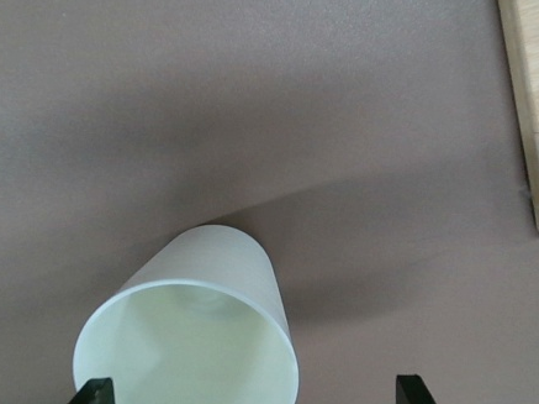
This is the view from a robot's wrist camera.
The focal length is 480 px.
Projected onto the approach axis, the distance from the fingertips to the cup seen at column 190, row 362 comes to 4.9cm.
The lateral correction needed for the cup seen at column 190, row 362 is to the left.
